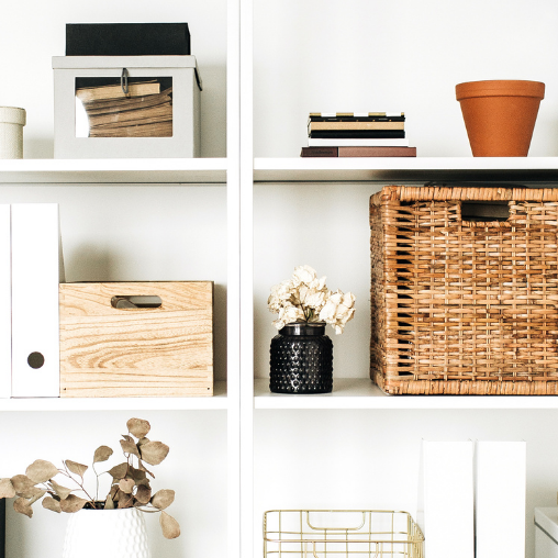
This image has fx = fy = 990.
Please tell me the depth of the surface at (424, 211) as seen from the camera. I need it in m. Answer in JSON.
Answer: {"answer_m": 1.56}
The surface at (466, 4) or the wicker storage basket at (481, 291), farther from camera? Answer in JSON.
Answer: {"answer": "surface at (466, 4)"}
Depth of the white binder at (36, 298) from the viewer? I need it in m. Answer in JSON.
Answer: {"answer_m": 1.55}
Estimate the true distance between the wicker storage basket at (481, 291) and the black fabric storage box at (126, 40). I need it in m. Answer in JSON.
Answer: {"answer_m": 0.70}
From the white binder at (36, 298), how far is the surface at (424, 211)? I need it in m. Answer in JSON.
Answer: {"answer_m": 0.63}
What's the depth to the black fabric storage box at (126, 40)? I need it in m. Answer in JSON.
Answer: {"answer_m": 1.62}
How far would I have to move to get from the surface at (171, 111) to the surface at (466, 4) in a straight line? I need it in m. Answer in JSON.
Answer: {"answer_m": 0.63}
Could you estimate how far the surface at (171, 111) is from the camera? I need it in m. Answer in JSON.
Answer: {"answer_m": 1.59}
